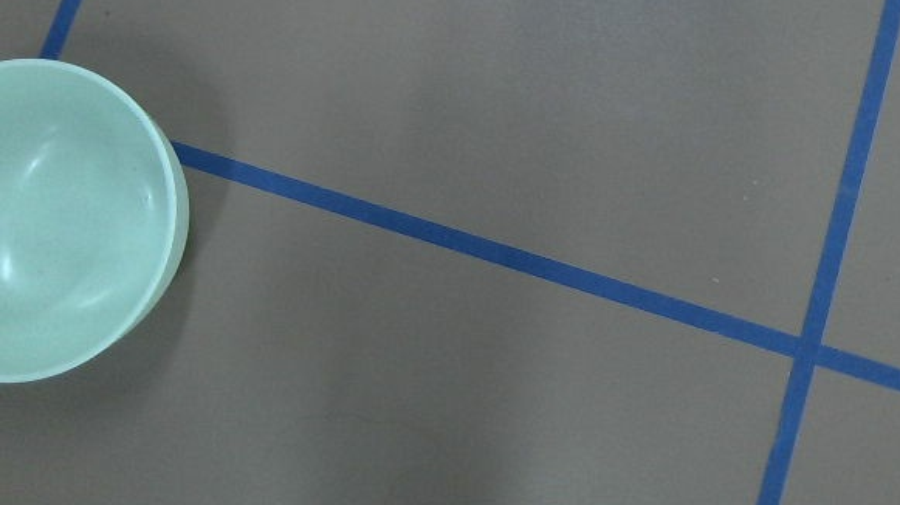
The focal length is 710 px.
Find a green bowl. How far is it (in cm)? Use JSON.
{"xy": [95, 199], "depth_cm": 34.7}
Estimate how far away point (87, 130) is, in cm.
34.1
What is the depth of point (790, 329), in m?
0.34
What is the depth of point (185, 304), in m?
0.35
